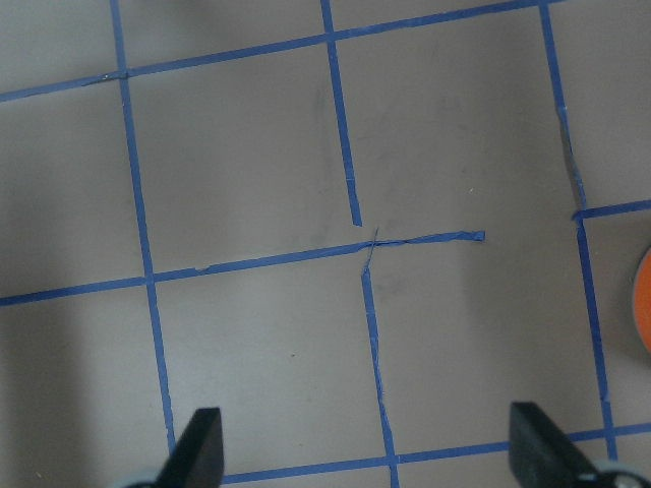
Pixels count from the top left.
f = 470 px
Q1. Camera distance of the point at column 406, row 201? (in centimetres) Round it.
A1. Depth: 52 centimetres.

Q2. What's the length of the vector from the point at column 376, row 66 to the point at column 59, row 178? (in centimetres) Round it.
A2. Close to 39 centimetres.

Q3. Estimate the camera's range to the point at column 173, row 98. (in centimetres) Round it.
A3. Estimated at 54 centimetres.

